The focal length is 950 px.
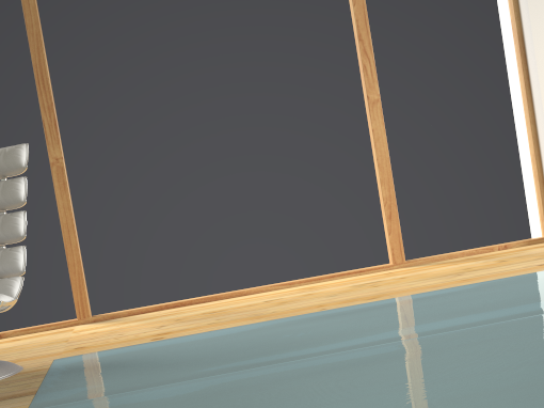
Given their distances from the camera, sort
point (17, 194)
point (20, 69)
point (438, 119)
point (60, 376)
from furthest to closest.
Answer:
point (438, 119) → point (20, 69) → point (17, 194) → point (60, 376)

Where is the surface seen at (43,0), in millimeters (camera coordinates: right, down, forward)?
(-1291, -1144, 5382)

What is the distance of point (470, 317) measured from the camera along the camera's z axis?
3.47 metres

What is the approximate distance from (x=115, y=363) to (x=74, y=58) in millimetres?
2272

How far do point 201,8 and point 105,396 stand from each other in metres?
3.01

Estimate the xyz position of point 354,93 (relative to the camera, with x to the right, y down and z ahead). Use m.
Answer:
(0.49, -0.65, 5.64)

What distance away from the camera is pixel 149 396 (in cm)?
295

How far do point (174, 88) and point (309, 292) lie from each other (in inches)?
55.9

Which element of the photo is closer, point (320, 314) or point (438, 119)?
point (320, 314)

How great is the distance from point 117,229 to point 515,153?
244 centimetres

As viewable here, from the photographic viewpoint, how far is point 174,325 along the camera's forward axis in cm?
467

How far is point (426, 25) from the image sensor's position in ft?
18.7

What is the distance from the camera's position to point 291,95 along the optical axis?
5.59m

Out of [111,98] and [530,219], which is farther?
[530,219]

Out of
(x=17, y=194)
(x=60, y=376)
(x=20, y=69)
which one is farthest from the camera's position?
(x=20, y=69)

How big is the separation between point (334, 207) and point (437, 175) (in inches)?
26.1

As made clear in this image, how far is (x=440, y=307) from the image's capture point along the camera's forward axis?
152 inches

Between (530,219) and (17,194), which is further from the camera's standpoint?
(530,219)

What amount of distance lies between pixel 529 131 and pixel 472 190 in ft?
1.67

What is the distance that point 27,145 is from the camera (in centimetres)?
427

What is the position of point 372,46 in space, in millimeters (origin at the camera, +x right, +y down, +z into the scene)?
(597, -930, 5663)

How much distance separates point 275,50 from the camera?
558 cm

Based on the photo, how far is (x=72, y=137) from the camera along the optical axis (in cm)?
540
